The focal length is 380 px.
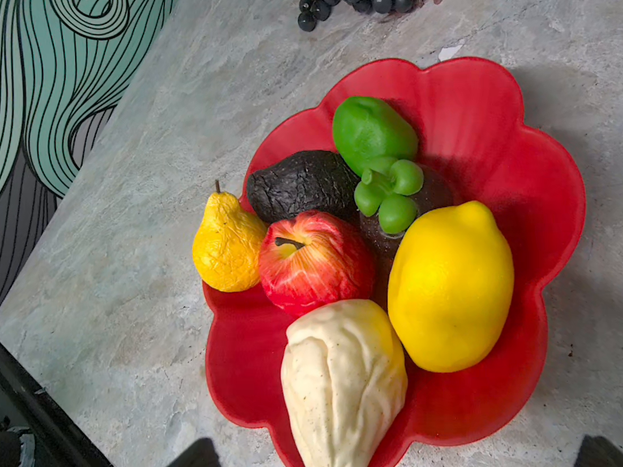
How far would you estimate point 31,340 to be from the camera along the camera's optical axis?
54.1 cm

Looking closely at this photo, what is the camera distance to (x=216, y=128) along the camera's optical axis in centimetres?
48.2

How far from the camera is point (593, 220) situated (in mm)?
191

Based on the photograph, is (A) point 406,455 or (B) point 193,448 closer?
(B) point 193,448

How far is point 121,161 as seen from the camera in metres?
0.59

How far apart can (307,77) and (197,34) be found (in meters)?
0.28

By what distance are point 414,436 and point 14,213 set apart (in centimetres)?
70.0

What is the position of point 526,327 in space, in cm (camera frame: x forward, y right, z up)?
(15.6, 9.7, -4.0)

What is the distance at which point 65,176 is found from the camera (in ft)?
2.31

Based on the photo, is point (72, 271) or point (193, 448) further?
point (72, 271)

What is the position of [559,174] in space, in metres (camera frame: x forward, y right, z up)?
(0.168, 0.123, 0.028)

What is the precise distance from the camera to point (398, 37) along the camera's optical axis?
0.35m

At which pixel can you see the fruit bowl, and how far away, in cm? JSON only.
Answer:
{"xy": [514, 142], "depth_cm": 19.7}

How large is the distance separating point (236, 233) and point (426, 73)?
0.16 m

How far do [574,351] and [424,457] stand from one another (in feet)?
0.33

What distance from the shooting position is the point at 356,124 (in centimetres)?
25.5

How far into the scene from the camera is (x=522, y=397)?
0.14 metres

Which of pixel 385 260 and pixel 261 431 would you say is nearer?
pixel 385 260
